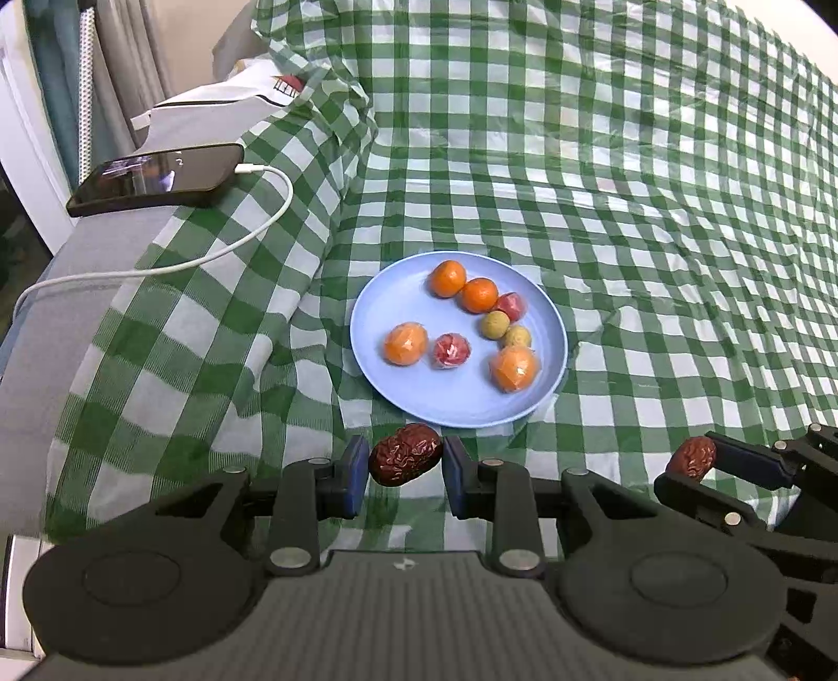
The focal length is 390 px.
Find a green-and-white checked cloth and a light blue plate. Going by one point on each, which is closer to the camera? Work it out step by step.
Green-and-white checked cloth: at (644, 157), depth: about 52.5 cm
Light blue plate: at (458, 398), depth: about 32.8 cm
Depths: 32.8 < 52.5
Closer to the camera: light blue plate
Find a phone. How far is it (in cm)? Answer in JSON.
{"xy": [187, 176], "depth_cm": 24.7}
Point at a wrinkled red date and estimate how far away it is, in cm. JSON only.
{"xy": [694, 457], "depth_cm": 14.1}
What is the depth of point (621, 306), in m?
0.40
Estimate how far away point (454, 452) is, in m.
0.12
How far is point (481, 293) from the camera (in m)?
0.37
